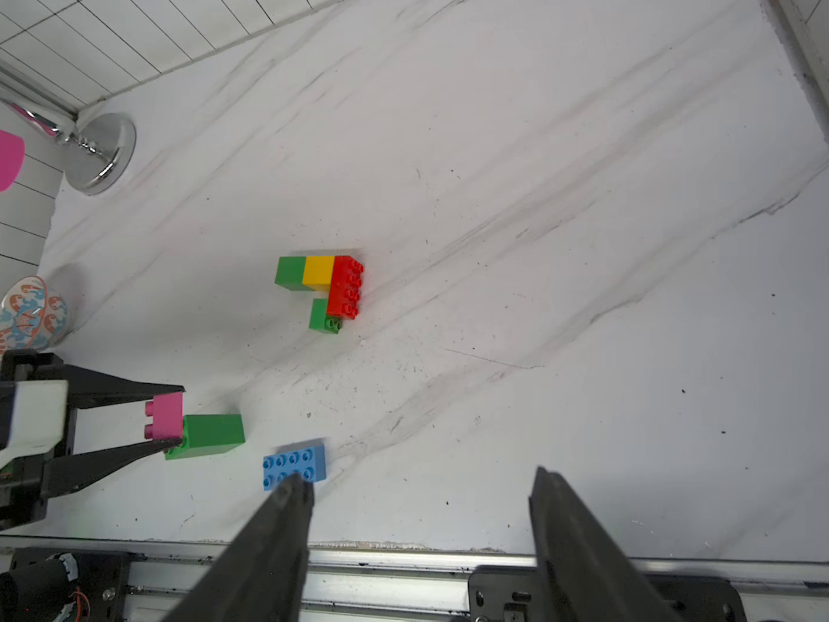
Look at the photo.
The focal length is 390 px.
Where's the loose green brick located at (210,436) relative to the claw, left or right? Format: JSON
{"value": "left"}
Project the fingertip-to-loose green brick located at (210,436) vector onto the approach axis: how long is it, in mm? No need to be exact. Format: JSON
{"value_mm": 235}
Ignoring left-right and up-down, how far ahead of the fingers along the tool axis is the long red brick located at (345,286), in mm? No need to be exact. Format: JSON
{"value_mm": 320}
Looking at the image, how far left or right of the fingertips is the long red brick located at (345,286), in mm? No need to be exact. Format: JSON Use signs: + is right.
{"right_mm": -89}
